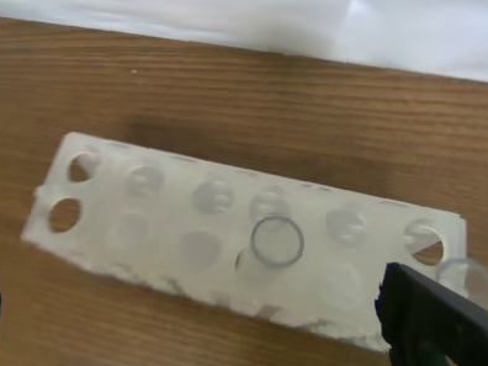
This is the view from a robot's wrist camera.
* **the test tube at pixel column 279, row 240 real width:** 1.9 cm
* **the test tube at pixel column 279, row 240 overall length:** 3.1 cm
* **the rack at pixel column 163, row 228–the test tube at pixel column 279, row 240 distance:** 4.8 cm
